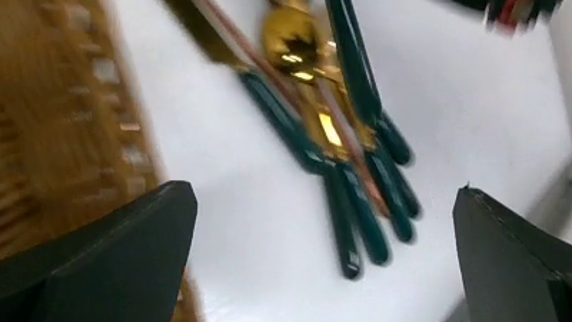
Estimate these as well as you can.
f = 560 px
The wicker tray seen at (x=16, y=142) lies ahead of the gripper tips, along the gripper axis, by 4.6 cm.
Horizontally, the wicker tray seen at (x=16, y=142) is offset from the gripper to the left.
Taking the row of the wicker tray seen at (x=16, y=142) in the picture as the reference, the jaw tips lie below it.
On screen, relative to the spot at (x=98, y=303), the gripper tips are higher.
